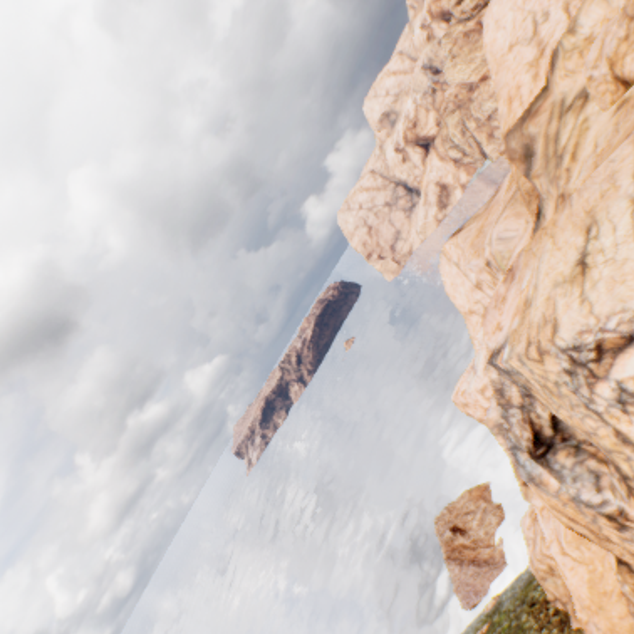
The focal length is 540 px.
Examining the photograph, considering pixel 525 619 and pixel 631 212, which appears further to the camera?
pixel 525 619

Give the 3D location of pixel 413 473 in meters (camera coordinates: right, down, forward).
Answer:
(13.59, 23.43, 81.19)

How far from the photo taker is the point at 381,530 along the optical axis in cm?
7927

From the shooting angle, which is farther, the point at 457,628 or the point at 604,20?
the point at 457,628

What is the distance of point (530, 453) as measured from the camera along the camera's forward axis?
68.5ft

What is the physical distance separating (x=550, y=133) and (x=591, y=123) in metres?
2.86

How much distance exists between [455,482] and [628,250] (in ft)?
193

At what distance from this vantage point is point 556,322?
1651 centimetres

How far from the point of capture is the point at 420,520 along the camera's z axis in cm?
7073

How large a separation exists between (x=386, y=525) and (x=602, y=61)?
223 ft

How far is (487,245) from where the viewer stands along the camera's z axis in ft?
137

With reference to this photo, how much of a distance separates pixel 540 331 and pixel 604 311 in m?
2.24

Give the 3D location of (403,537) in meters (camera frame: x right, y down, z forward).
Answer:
(10.89, 29.36, 71.97)

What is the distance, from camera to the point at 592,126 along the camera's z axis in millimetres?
25251

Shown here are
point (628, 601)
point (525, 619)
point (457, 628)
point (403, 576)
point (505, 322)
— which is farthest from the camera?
point (403, 576)

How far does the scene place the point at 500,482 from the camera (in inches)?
2367

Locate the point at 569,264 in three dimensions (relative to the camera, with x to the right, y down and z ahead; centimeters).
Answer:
(694, -141, 1663)

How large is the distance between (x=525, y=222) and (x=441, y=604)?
40521 mm

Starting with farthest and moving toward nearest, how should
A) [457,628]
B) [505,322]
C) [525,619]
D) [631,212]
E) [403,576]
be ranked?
[403,576] → [457,628] → [525,619] → [505,322] → [631,212]

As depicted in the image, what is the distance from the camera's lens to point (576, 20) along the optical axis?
85.2ft

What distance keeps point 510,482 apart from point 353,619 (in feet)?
98.8

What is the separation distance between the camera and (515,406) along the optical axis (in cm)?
2113

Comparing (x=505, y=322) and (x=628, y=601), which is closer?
(x=505, y=322)
